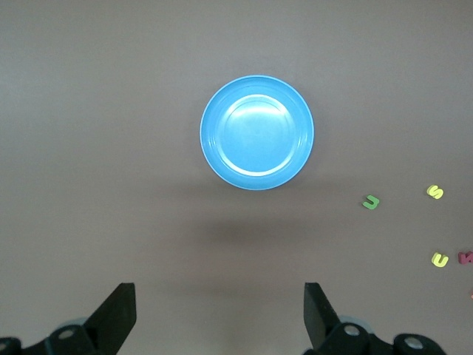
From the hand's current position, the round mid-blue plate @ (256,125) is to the right.
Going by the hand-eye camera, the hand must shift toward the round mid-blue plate up.
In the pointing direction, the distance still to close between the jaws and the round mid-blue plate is 359 mm.
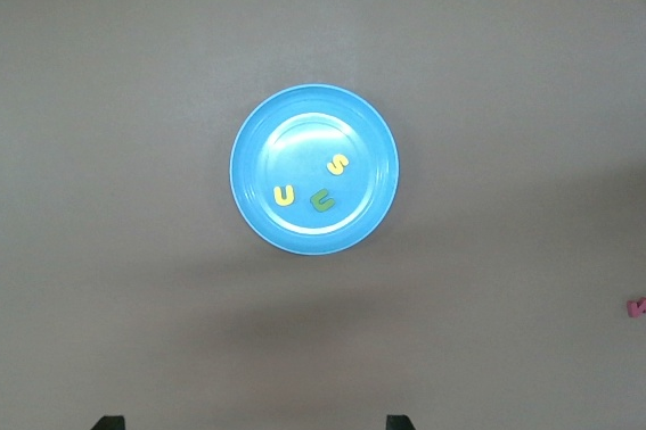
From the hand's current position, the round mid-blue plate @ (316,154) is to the right.
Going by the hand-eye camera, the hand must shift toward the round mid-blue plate up.
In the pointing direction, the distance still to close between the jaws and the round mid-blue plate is 380 mm.
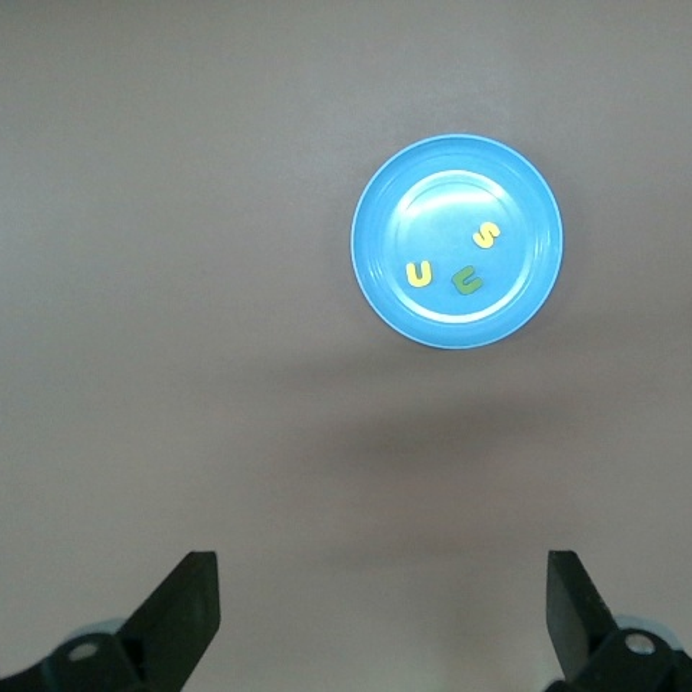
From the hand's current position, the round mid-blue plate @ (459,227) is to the right.
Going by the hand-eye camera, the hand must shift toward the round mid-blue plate up.
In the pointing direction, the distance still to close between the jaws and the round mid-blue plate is 386 mm.
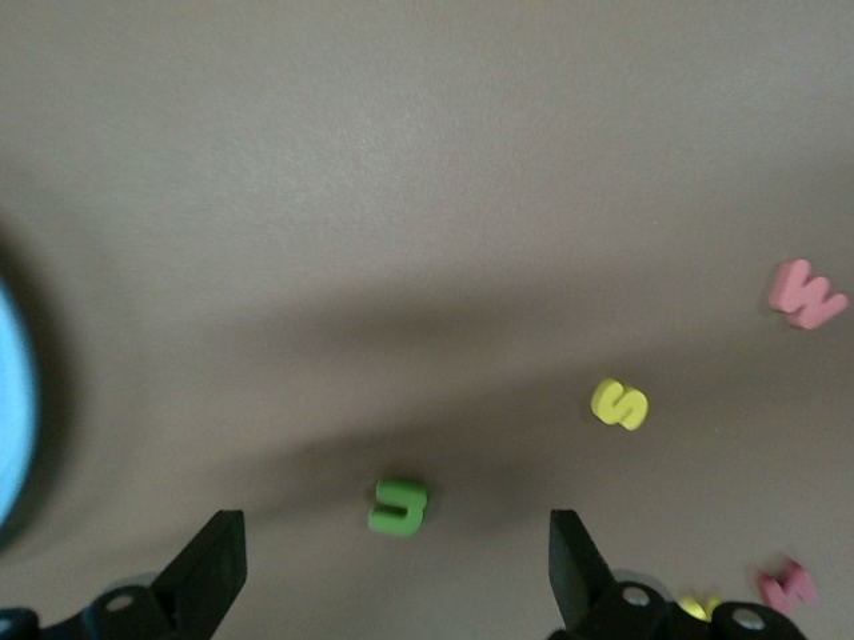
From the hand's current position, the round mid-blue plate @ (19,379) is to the left.
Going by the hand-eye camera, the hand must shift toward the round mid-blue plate up.
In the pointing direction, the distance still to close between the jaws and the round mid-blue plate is 27 mm.
